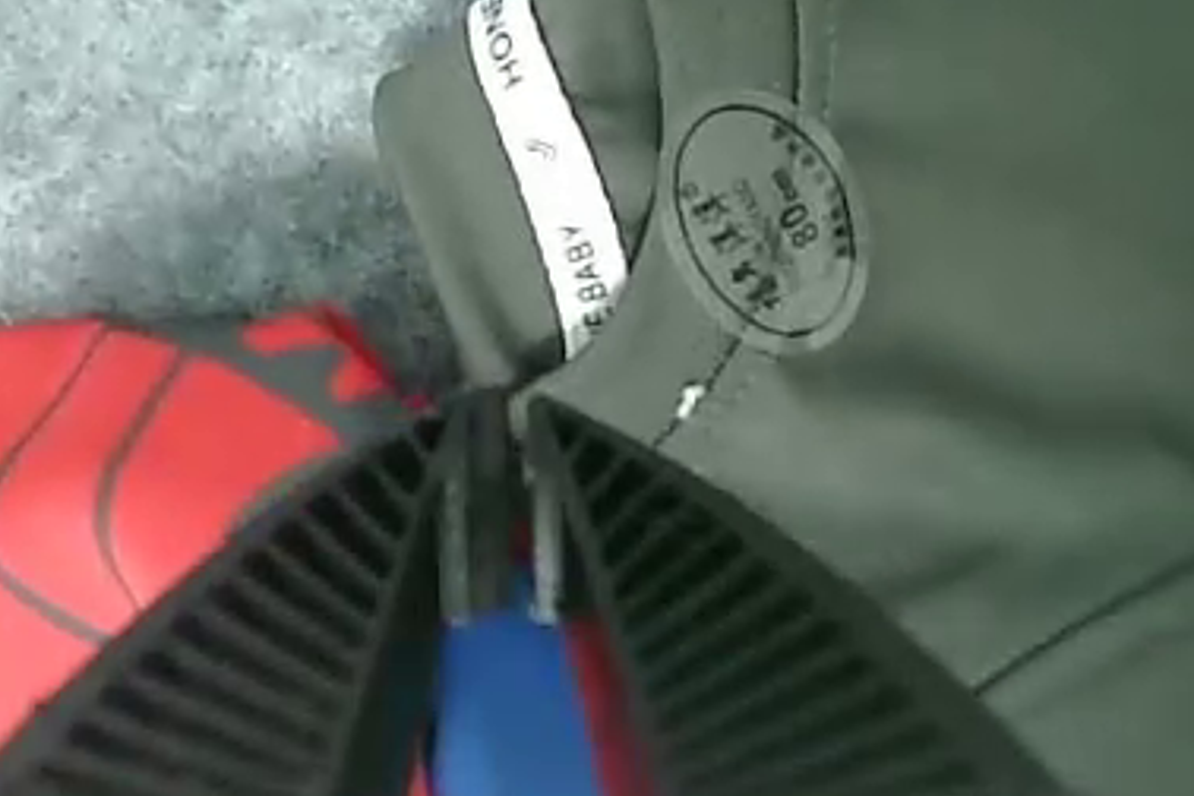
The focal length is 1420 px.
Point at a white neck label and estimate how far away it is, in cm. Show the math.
Pixel: (544, 172)
Opposite edges: (512, 173), (590, 147)
Size in pixels = sqrt((590 - 512)**2 + (173 - 147)**2) = 82 px
True size ~ 1.1 cm
Depth = focal length * true size / size in pixels = 1420 * 1.1 / 82 = 19.0 cm
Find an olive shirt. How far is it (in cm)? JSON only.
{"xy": [1097, 156], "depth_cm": 18.2}
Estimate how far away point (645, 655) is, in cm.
9.8
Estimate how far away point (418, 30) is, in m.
0.196
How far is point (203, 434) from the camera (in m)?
0.173
